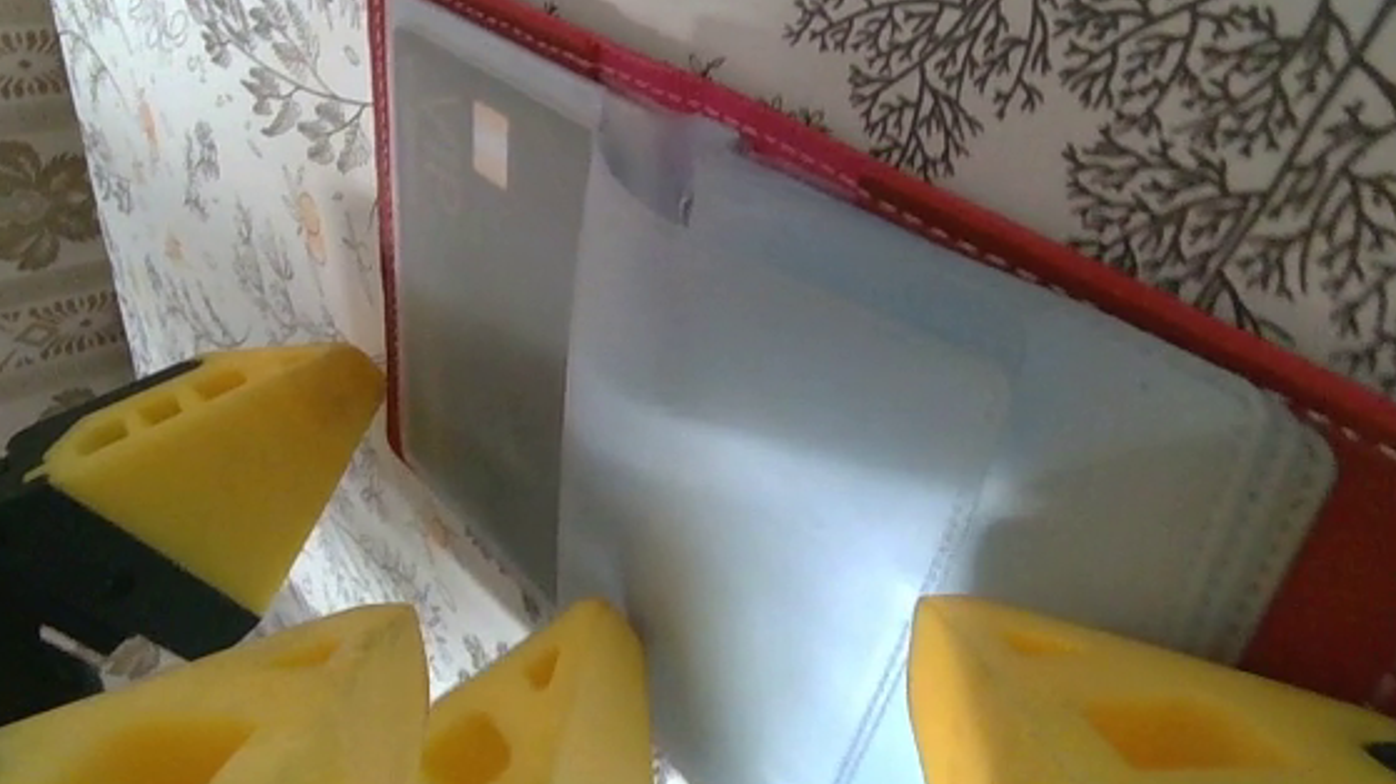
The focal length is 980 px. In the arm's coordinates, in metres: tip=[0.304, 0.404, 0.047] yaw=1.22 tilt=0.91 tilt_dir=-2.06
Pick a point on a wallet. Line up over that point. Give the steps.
Wallet: at (745, 385)
Where the gripper would land: (832, 550)
Error right in the picture ≈ -0.012 m
Error up in the picture ≈ 0.016 m
Picture right, in the arm's axes = (cos(yaw), sin(yaw)) = (cos(1.22), sin(1.22)) = (0.344, 0.939)
Picture up, in the arm's axes = (-sin(yaw), cos(yaw)) = (-0.939, 0.344)
Move = error right × picture right + error up × picture up = -0.012 × (0.344, 0.939) + 0.016 × (-0.939, 0.344) = (-0.019, -0.006) m
Goal = tip + move = (0.304, 0.404) + (-0.019, -0.006) = (0.285, 0.398) m
Distance to move = √((-0.019)² + (-0.006)²) = 0.01992 m
Already lined up (within 0.02 m)? 0.01992 < 0.02, so yes
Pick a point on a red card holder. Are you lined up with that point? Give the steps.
Red card holder: at (1357, 620)
Where the gripper would land: (832, 550)
Error right in the picture ≈ 0.046 m
Error up in the picture ≈ 0.015 m, ignoring height (the point only appears below the landing spot because of the viewpoint)
Picture right, in the arm's axes = (cos(yaw), sin(yaw)) = (cos(1.22), sin(1.22)) = (0.344, 0.939)
Picture up, in the arm's axes = (-sin(yaw), cos(yaw)) = (-0.939, 0.344)
Move = error right × picture right + error up × picture up = 0.046 × (0.344, 0.939) + 0.015 × (-0.939, 0.344) = (0.002, 0.048) m
Goal = tip + move = (0.304, 0.404) + (0.002, 0.048) = (0.306, 0.452) m
Distance to move = √(0.002² + 0.048²) = 0.048 m
Lined up (within 0.02 m)? 0.048 ≥ 0.02, so no
